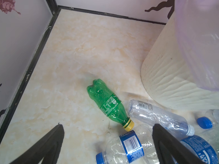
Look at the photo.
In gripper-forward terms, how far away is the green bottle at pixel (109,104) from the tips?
13.6cm

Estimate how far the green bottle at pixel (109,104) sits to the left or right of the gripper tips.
right: 0.9cm

